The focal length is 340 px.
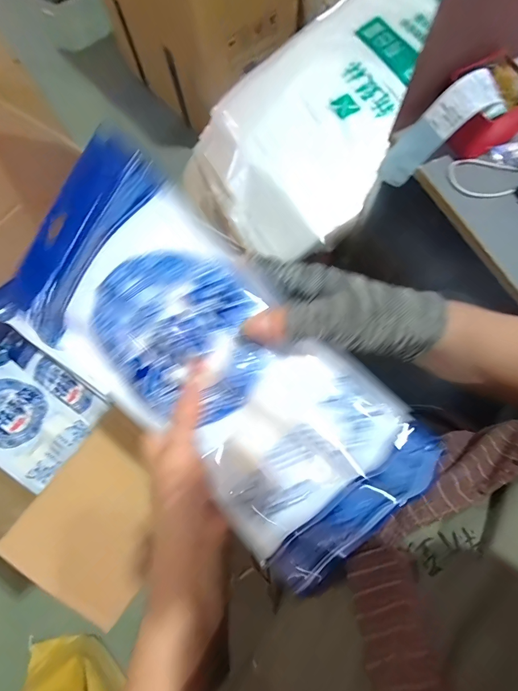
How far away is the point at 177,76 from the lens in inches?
42.01

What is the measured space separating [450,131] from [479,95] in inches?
1.91

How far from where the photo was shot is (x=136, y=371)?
9.54 inches

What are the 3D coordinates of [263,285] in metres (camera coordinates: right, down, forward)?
(0.003, -0.040, 0.232)

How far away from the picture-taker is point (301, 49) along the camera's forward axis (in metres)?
0.74

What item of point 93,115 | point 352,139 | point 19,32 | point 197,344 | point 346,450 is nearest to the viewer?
point 346,450

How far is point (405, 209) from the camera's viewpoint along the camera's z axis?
0.59 meters

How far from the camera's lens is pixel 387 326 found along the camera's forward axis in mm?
206

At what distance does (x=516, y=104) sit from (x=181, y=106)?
1.02m

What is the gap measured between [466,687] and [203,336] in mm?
211

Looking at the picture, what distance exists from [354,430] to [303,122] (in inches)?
30.00

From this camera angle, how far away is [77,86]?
1270 mm

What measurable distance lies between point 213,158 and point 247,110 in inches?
4.97

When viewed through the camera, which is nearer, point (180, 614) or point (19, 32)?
point (180, 614)

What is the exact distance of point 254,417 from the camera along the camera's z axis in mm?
219

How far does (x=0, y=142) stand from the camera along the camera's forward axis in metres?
0.51

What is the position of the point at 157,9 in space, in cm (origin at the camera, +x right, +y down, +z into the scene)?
(-26.3, -86.6, 91.8)

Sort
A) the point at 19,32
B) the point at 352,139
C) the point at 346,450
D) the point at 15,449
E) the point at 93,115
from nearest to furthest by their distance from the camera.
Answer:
the point at 346,450
the point at 15,449
the point at 352,139
the point at 93,115
the point at 19,32

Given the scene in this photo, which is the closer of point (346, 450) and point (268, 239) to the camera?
point (346, 450)

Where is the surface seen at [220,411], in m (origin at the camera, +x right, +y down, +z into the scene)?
(-0.026, 0.046, 0.228)

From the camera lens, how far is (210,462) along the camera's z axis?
232 mm

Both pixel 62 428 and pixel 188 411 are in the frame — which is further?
pixel 62 428

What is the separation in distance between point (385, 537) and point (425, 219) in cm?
55.3
